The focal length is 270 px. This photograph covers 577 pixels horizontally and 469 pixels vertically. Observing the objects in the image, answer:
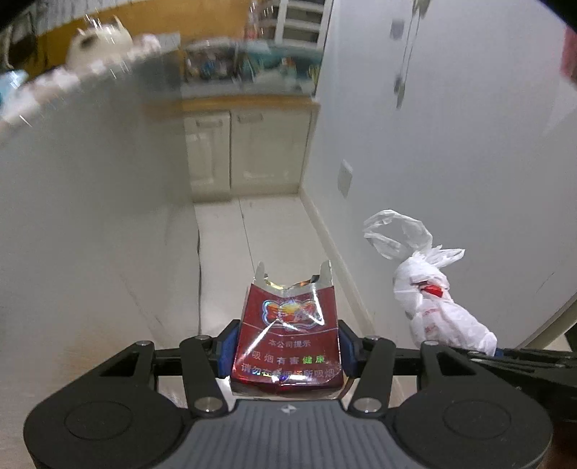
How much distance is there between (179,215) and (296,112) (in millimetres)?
684

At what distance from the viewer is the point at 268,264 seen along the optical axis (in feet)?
3.367

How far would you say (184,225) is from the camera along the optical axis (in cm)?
75.6

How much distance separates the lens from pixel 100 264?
213 mm

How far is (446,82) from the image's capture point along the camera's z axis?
1.293ft

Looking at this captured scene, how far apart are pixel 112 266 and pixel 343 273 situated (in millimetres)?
838

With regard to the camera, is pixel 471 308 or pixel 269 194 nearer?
pixel 471 308

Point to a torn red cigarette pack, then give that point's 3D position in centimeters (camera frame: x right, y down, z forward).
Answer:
(288, 336), at (0.0, 3.5, 12.8)

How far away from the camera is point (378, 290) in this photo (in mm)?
790

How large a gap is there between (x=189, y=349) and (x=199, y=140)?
109.6 centimetres

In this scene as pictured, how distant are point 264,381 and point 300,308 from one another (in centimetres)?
4.6

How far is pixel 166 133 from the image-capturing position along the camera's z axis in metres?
0.541

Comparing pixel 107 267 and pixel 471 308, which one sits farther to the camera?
pixel 471 308

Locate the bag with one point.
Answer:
[432,303]

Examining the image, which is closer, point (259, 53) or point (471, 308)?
point (471, 308)

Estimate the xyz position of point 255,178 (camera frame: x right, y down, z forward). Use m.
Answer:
(-0.159, -0.401, 1.229)

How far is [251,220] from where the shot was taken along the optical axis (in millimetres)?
1196

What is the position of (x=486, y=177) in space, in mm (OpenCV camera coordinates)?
(358, -156, 373)

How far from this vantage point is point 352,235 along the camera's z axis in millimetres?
914
